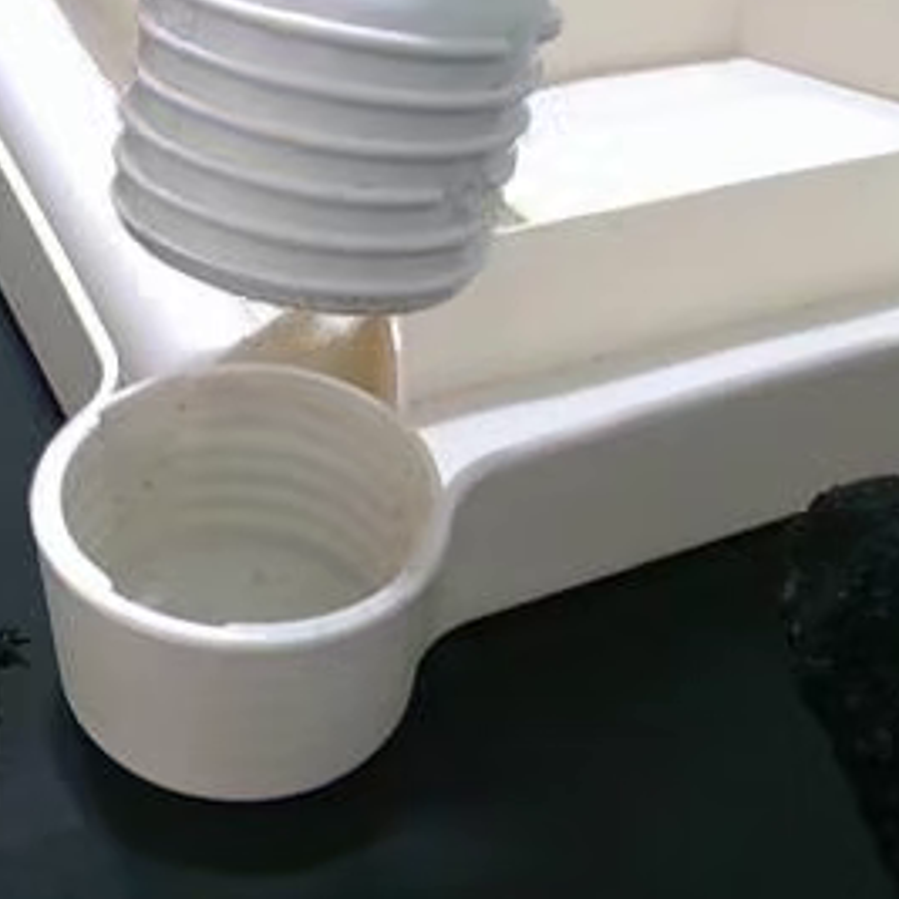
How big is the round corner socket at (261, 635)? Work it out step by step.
Physical size ≈ 6.0 cm
Edge pixels: (211, 367), (291, 794)
Size in the image = √((291 − 211)² + (794 − 367)²) = 434 px
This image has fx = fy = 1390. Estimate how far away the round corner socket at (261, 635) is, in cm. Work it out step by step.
Distance = focal length × physical size ÷ size in the image = 1390 × 6.0 ÷ 434 = 19.2 cm
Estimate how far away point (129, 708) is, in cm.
18.1
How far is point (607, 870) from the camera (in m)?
0.187
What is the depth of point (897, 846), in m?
0.087
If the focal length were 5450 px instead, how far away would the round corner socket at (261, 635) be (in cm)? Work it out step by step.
Distance = focal length × physical size ÷ size in the image = 5450 × 6.0 ÷ 434 = 75.3 cm
